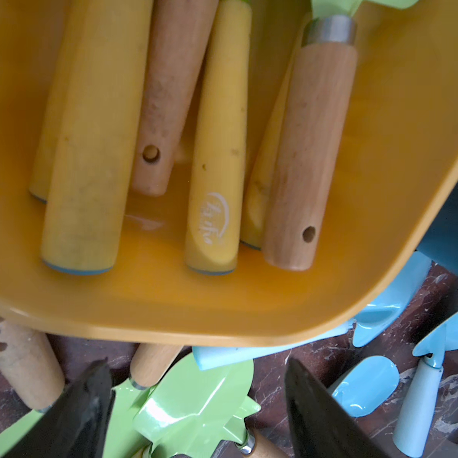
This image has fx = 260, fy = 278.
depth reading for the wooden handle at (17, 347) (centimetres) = 11.9
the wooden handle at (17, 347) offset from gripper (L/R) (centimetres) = 8.3 to the left
